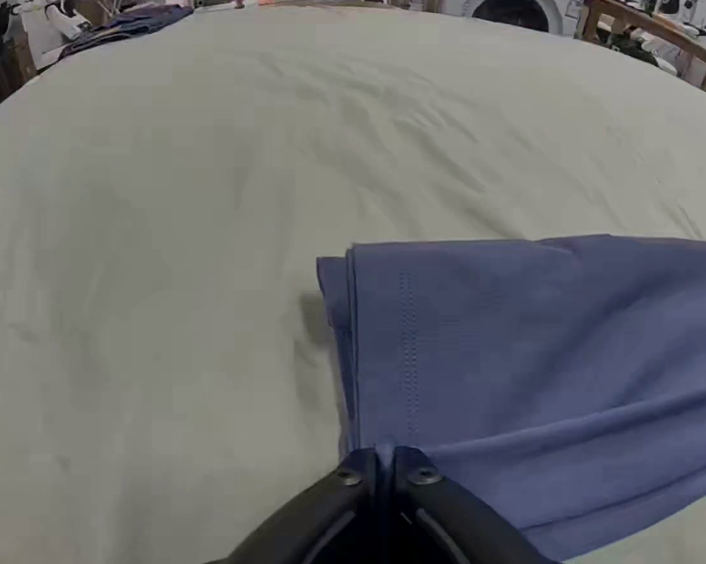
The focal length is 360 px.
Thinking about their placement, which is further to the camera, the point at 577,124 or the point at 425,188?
the point at 577,124

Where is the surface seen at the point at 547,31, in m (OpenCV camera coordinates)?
(0.797, -1.074, 1.156)

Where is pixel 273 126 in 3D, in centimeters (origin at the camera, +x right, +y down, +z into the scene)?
(-6.2, -12.0, 26.1)

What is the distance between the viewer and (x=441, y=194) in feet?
0.694

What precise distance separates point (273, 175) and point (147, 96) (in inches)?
9.61

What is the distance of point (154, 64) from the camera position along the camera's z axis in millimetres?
410

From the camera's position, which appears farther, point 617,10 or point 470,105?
point 617,10

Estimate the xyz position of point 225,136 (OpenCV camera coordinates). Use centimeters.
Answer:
(-9.8, -11.0, 25.3)

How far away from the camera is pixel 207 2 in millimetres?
2634

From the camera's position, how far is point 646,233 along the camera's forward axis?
202 millimetres

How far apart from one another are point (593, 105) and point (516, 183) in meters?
0.278

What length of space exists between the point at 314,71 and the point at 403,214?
255 mm

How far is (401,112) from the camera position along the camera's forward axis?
28.2 cm

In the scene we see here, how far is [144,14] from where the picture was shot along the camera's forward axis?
0.633 meters

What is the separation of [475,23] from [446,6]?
0.639 meters

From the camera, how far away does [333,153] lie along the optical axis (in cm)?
23.6

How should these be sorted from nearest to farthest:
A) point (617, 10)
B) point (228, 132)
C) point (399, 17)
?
point (228, 132) < point (399, 17) < point (617, 10)

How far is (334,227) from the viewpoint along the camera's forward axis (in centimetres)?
19.0

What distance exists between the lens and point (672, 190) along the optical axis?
9.63 inches

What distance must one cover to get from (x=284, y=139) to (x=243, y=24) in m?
0.531

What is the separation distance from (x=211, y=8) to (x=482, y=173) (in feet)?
12.695

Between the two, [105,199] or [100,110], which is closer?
[105,199]

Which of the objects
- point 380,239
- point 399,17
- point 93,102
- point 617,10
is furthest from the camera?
point 617,10
